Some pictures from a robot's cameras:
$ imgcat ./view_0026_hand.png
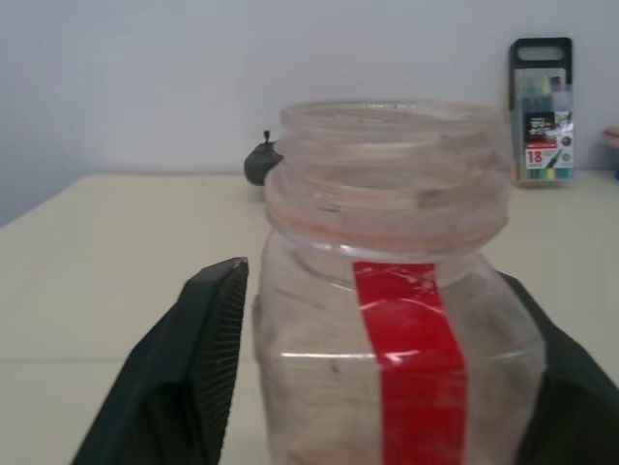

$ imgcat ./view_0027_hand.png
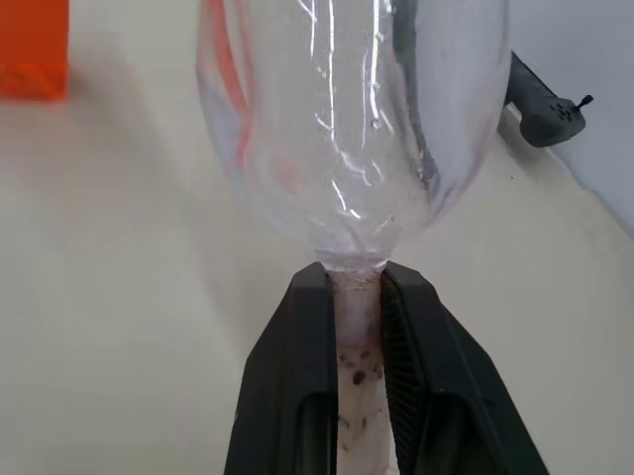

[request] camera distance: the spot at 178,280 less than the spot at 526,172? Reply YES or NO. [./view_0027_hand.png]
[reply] YES
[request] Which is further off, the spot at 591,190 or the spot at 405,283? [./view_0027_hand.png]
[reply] the spot at 591,190
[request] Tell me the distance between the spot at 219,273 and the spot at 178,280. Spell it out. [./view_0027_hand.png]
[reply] two centimetres
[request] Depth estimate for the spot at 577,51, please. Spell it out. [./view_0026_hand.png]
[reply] fifty-one centimetres
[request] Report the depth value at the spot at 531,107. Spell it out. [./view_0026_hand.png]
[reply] fifty centimetres
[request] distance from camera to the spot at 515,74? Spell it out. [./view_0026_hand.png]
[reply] fifty-one centimetres
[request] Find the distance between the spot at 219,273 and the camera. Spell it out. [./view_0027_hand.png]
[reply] seventeen centimetres
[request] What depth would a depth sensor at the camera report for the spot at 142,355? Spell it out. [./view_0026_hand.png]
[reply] six centimetres
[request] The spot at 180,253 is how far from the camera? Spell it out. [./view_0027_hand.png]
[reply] seventeen centimetres
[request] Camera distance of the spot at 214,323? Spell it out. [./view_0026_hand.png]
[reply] seven centimetres
